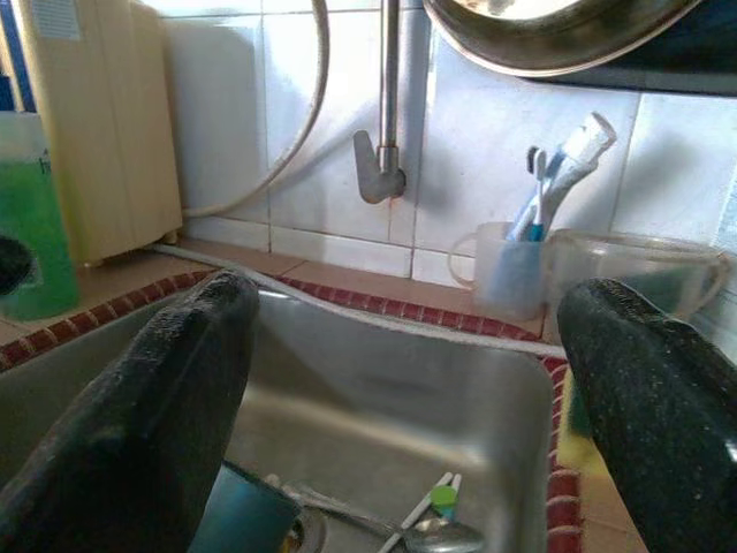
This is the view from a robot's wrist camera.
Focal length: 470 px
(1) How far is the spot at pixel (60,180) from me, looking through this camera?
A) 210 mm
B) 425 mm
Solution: B
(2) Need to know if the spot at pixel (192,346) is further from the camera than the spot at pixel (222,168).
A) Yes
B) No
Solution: B
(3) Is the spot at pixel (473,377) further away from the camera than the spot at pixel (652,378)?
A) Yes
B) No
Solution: A
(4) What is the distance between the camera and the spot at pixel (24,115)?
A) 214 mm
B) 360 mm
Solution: B
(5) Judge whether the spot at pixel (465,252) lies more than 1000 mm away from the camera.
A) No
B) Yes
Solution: A
